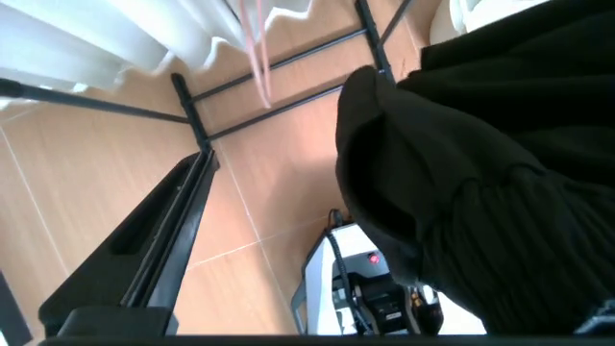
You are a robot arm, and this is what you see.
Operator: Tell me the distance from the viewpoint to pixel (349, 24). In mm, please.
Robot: Its depth is about 1182 millimetres.
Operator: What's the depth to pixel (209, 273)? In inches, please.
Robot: About 50.7 inches.
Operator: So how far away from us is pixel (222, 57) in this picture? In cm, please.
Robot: It's 121.4 centimetres away.
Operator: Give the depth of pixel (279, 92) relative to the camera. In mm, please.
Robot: Somewhere near 1213 millimetres.
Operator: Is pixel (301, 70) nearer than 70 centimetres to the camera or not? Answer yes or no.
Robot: no
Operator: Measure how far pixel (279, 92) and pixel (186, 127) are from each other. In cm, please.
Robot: Looks like 39.2 centimetres.
